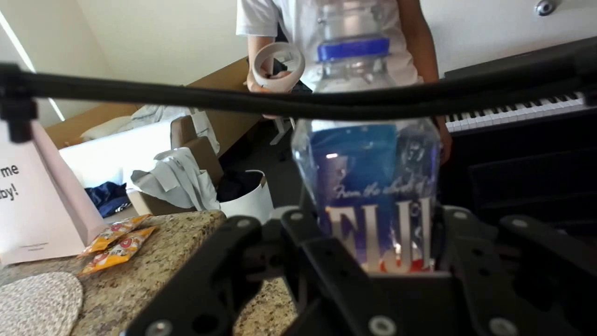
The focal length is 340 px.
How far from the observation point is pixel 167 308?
83 mm

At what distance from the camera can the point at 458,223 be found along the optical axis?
0.399ft

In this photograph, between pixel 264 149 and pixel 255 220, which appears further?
pixel 264 149

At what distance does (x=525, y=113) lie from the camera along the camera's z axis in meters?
1.125

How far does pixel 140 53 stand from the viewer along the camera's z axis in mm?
4452

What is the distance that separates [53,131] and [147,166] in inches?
82.94

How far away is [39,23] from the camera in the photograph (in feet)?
13.078

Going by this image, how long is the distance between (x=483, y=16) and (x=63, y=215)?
155.2 centimetres

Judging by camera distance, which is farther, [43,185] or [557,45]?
[557,45]

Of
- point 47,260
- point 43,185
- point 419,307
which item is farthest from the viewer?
point 47,260

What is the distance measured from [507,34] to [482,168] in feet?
1.942

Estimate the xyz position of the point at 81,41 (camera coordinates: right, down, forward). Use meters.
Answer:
(-2.830, -1.643, 4.414)

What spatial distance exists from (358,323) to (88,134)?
4.534 meters

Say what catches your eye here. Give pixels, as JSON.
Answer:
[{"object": "water bottle", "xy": [358, 158]}]

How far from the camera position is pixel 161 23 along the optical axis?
4.226 m

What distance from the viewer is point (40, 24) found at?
398.5 cm

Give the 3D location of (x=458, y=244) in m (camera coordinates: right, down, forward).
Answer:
(0.047, 0.023, 0.102)

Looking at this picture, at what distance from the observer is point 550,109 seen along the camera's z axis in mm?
1097
